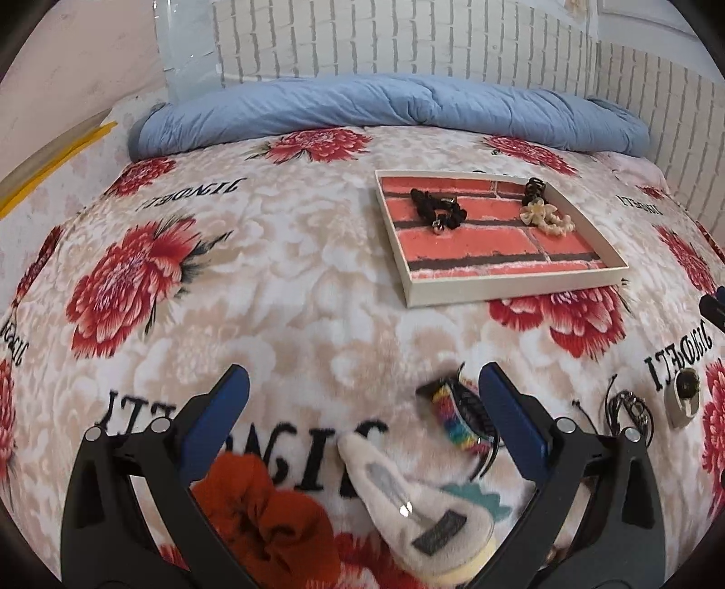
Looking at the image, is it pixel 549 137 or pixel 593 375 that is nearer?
pixel 593 375

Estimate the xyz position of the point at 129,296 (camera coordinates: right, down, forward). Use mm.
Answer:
(-300, 10, 269)

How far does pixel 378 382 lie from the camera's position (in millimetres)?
210

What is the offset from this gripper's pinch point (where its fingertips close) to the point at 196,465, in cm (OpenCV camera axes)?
(-4.9, 1.8, -7.0)

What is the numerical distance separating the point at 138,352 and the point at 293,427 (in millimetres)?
190

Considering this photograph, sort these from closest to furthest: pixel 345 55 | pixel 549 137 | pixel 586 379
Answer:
pixel 586 379
pixel 549 137
pixel 345 55

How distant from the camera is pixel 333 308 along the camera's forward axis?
259 millimetres

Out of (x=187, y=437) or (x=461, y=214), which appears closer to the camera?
(x=187, y=437)

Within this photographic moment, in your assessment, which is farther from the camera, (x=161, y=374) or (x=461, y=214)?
(x=461, y=214)

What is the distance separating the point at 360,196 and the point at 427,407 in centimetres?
31.5

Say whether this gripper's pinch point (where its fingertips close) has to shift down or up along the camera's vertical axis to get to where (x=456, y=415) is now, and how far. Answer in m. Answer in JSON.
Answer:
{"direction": "down", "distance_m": 0.052}

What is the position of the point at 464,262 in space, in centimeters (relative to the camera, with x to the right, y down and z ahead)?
(11.5, -2.9, 30.2)

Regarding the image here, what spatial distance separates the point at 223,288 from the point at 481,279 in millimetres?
262

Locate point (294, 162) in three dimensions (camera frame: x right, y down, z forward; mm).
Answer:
(-138, -256, 519)

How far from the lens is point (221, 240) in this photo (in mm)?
339

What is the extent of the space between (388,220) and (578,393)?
0.891ft

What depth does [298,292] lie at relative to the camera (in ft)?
0.90

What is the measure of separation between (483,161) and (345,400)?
1.846 feet

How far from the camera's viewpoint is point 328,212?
1.225ft

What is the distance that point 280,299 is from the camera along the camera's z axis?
10.55 inches

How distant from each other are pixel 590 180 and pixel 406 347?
759 millimetres

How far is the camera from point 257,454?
0.17 meters

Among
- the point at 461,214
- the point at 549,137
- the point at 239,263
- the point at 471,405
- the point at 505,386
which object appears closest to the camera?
the point at 505,386

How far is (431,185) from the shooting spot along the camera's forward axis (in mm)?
419

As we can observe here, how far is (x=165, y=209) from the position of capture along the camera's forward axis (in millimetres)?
426

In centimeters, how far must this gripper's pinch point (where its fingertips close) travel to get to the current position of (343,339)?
10.6

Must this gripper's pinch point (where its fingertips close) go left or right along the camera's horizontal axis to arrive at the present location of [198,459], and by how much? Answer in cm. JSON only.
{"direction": "left", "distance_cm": 4.9}
